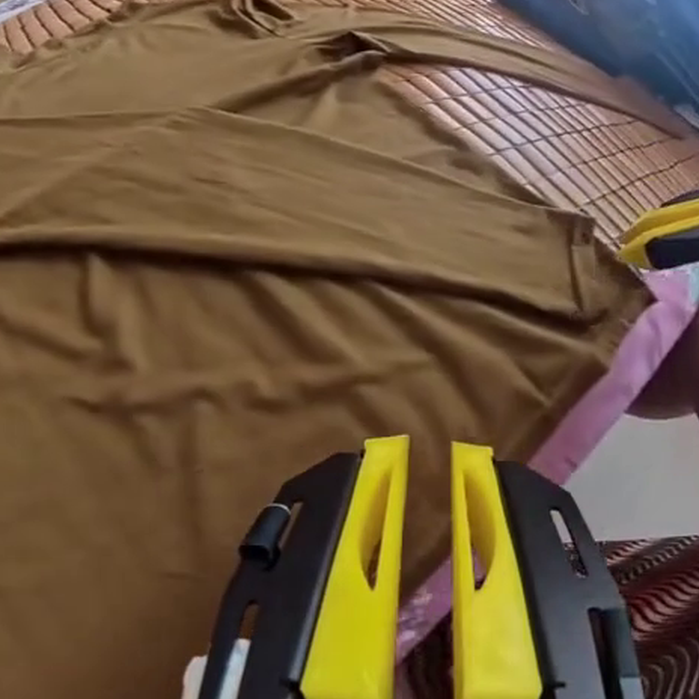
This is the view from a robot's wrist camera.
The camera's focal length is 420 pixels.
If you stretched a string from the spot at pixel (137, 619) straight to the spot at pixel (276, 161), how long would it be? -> 26.6 cm
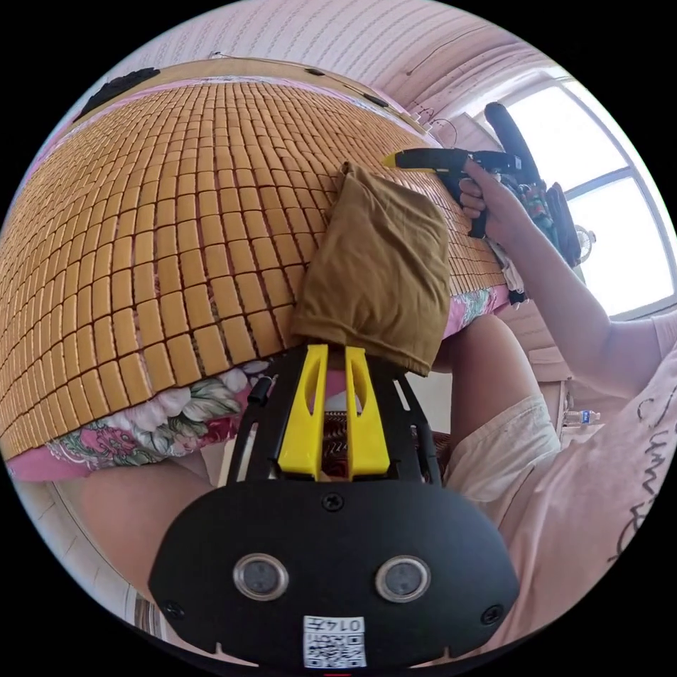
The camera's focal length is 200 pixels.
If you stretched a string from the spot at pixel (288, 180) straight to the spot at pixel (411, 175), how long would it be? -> 38.1 cm
